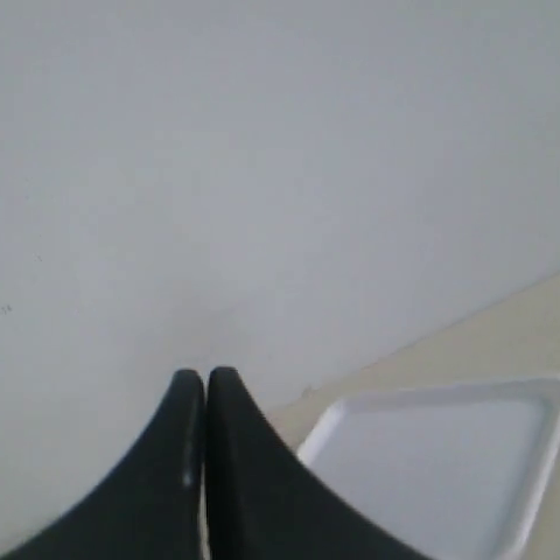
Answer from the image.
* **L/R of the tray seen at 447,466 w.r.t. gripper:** Right.
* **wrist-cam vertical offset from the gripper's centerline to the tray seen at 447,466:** Down: 25.7 centimeters.
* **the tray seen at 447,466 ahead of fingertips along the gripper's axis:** 28.3 centimeters.
